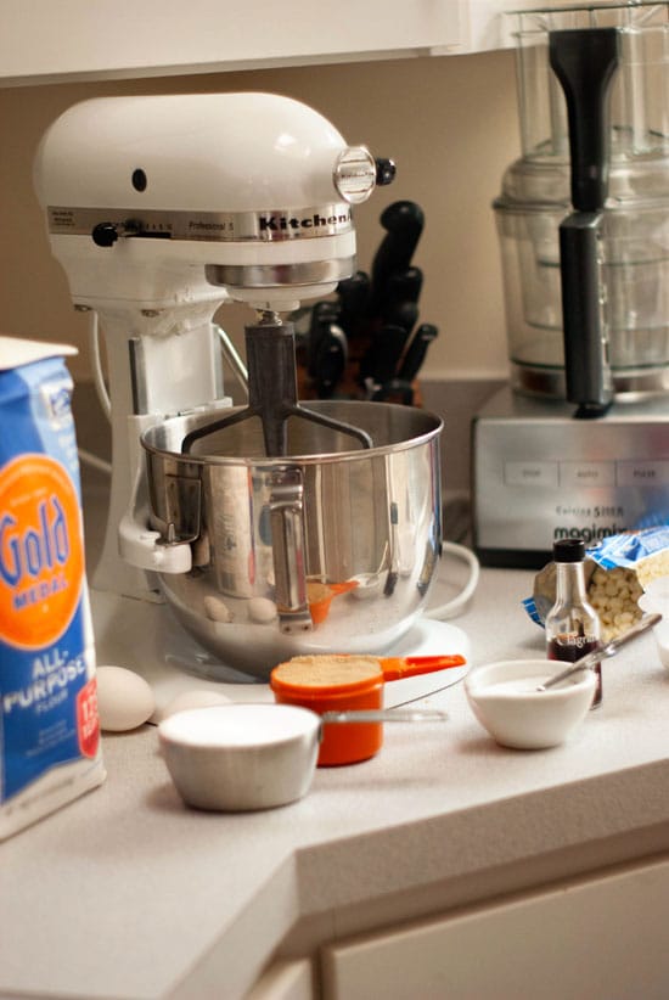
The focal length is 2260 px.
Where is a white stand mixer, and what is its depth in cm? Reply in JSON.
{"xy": [172, 277], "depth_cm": 164.1}
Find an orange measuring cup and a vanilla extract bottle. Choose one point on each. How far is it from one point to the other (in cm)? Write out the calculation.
Orange measuring cup: pixel (348, 694), depth ~ 149.7 cm
Vanilla extract bottle: pixel (572, 611), depth ~ 159.9 cm
Gap across the image ~ 16.7 cm
Depth gap = 159.9 - 149.7 = 10.2 cm
Total distance = sqrt(gap across the image**2 + depth gap**2) = sqrt(16.7**2 + 10.2**2) = 19.6 cm
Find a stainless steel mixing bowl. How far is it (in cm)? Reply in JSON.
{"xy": [298, 532], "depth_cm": 155.1}
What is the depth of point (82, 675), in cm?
146.2
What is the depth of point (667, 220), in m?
1.90
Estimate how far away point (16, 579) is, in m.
1.40
